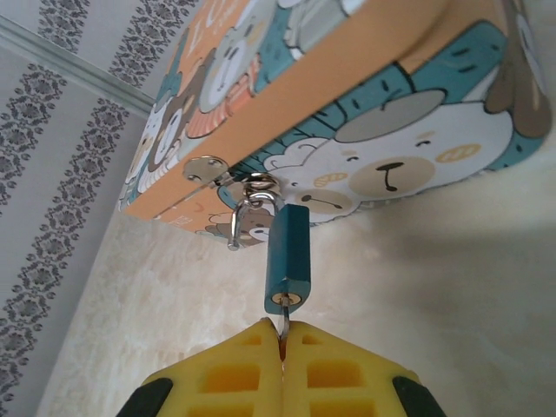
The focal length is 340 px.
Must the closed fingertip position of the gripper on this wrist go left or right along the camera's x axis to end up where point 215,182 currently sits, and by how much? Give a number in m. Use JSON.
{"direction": "left", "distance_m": 0.024}

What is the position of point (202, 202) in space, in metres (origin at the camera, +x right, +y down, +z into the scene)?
(-0.032, -0.004, 0.147)

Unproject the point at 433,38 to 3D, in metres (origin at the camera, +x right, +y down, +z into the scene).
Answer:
(0.030, -0.034, 0.066)

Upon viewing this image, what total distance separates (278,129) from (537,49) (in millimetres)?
85

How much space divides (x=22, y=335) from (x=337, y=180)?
2.417 feet

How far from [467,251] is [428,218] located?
0.02 metres

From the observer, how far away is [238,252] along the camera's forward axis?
212 mm

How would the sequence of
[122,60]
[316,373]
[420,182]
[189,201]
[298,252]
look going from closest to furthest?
[316,373], [298,252], [420,182], [189,201], [122,60]

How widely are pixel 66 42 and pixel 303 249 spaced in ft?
2.62

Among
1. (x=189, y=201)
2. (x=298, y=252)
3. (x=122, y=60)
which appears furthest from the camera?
(x=122, y=60)

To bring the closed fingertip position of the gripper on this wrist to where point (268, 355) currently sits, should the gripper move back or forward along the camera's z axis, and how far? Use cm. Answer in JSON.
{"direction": "back", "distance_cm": 2.1}

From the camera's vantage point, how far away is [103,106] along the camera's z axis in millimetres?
756

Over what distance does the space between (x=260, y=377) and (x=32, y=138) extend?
2.604 ft

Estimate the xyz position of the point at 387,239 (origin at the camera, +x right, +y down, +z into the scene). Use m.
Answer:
(0.040, 0.010, 0.126)

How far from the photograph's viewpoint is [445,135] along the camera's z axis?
0.09 m

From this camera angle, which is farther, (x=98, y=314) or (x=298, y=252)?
(x=98, y=314)

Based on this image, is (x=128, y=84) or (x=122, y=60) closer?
(x=122, y=60)

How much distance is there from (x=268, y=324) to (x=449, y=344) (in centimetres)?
5.2

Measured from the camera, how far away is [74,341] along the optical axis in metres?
0.52

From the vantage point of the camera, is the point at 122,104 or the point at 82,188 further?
the point at 122,104

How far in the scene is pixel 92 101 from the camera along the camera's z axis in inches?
29.29

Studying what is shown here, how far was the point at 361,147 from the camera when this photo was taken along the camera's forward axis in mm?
100

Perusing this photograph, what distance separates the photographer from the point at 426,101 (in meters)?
0.08

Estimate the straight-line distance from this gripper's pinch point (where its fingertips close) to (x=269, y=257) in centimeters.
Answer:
2.3

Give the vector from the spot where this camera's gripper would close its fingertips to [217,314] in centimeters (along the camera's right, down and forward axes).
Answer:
(-3.7, 2.6, 11.2)

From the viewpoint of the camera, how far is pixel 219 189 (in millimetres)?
134

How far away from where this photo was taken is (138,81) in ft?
2.43
